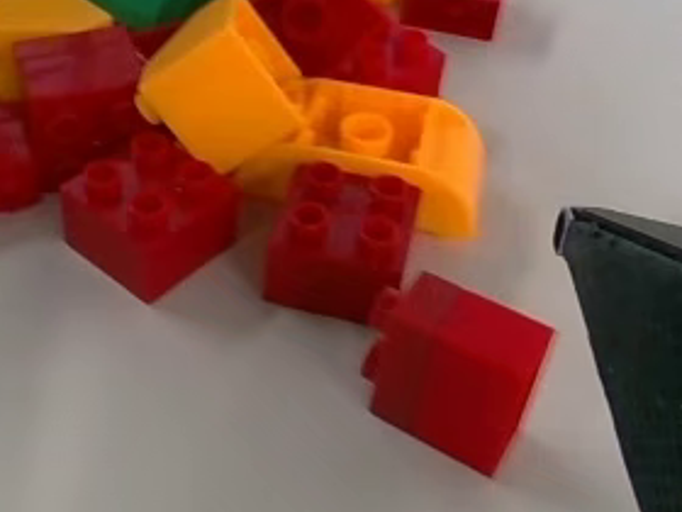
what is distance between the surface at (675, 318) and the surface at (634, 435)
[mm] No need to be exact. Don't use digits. thirteen millimetres
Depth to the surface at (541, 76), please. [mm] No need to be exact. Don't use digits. three hundred twenty-one millimetres
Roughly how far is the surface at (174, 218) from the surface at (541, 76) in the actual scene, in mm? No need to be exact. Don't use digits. one hundred forty-eight millimetres
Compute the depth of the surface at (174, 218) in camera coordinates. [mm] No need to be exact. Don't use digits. two hundred twenty-eight millimetres
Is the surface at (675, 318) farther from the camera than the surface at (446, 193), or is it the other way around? the surface at (446, 193)
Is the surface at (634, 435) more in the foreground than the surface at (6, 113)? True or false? true
